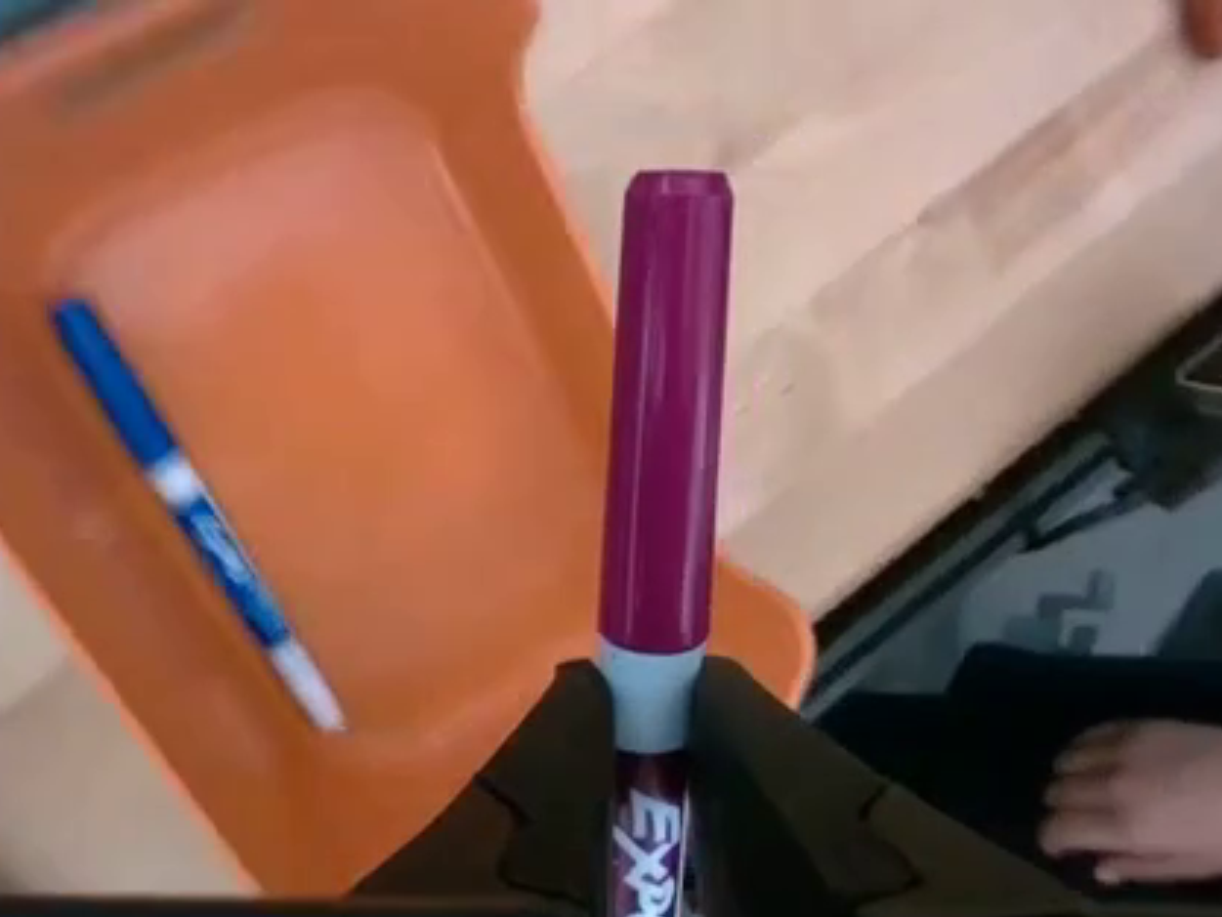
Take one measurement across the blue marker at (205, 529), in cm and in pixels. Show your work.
True size ~ 14.1 cm
Edge pixels: (61, 303), (333, 730)
Apparent size = sqrt((333 - 61)**2 + (730 - 303)**2) = 506 px
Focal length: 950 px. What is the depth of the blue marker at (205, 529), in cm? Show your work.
Depth = focal length * true size / apparent size = 950 * 14.1 / 506 = 26.5 cm
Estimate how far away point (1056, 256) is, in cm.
33.0
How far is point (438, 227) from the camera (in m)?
0.266
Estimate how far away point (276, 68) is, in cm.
22.2
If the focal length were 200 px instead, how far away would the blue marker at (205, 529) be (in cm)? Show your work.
Depth = focal length * true size / apparent size = 200 * 14.1 / 506 = 5.6 cm
